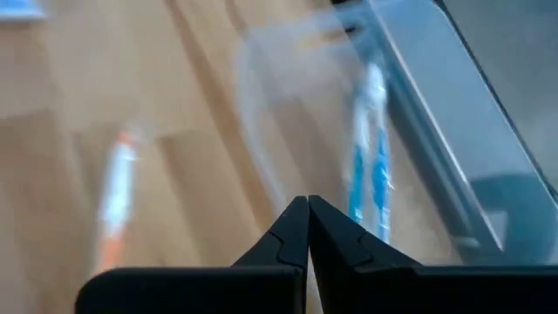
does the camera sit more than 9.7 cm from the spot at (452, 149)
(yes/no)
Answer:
yes
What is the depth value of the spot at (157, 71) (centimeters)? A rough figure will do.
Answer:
21 cm
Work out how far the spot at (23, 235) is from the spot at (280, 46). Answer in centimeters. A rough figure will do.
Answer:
21 cm
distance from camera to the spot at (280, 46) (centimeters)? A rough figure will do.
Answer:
23 cm
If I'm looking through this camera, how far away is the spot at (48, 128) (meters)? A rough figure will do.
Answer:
0.18 m
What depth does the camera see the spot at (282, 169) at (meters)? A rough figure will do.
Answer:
0.21 m
